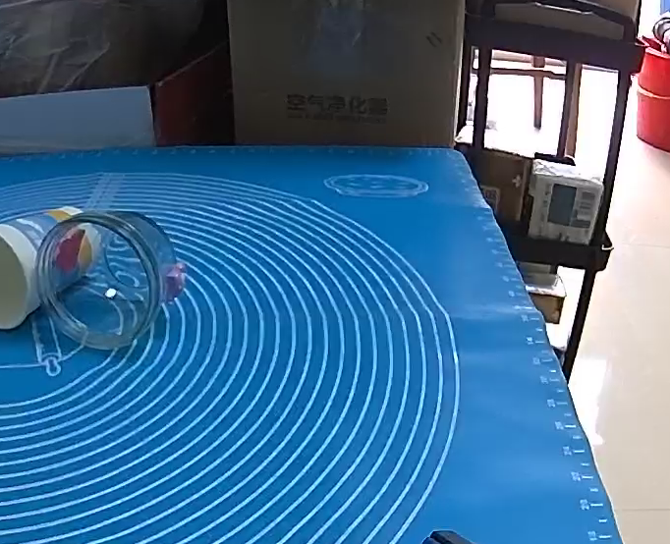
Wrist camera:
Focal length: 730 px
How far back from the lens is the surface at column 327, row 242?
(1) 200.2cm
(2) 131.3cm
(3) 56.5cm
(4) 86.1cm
3
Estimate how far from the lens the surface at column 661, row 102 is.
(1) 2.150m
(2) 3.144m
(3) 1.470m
1
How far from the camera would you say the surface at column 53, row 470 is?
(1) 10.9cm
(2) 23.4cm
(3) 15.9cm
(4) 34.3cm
4
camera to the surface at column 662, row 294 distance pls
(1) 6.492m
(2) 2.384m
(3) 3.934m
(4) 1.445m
4
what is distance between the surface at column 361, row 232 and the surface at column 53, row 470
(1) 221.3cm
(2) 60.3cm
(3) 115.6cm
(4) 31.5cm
4
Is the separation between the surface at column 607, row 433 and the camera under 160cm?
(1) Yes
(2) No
1
